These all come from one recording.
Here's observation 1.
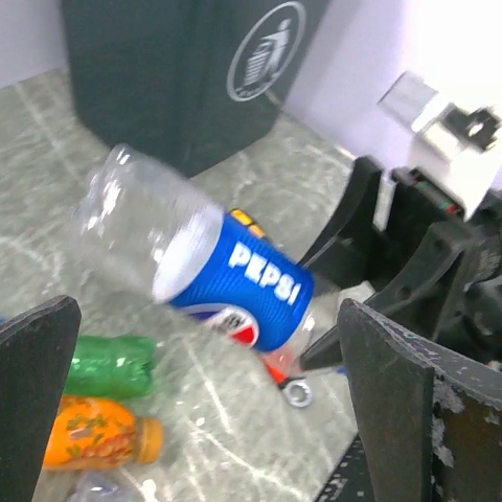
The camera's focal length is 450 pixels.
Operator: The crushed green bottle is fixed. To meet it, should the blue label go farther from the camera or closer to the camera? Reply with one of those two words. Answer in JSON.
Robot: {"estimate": "farther"}
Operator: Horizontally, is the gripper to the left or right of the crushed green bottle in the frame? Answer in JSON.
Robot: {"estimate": "right"}
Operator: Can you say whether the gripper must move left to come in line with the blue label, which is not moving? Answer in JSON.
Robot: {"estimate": false}
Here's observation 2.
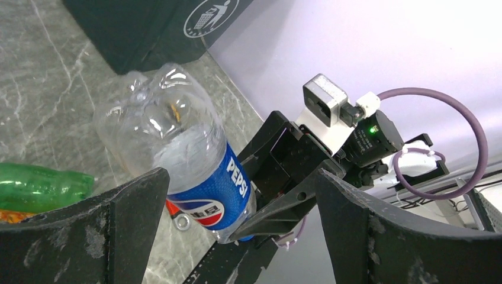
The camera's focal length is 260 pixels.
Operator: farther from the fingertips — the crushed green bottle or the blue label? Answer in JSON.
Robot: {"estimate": "crushed green bottle"}
